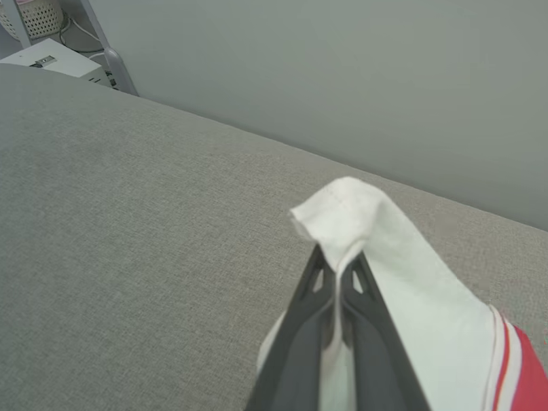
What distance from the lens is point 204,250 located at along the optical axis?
0.29m

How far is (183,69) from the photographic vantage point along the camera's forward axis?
27.15 inches

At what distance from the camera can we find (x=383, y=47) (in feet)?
1.38

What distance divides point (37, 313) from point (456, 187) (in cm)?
53.7

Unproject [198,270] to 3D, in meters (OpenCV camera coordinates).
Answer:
(-0.060, 0.053, 0.279)

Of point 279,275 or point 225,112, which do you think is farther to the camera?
point 225,112

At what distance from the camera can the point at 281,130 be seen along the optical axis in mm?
648

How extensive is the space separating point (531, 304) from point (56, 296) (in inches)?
14.89

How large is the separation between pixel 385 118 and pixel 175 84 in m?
0.46

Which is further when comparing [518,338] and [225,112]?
[225,112]

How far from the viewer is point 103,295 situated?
10.73 inches

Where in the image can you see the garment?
[428,301]

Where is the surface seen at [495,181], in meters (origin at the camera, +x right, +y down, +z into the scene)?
(0.330, -0.038, 0.456)

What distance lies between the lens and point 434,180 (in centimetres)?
52.0

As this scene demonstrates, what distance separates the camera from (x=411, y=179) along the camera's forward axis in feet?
1.79

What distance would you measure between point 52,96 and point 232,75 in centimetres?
27.4

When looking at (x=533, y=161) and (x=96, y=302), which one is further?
(x=533, y=161)

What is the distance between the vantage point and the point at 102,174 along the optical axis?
1.178 ft
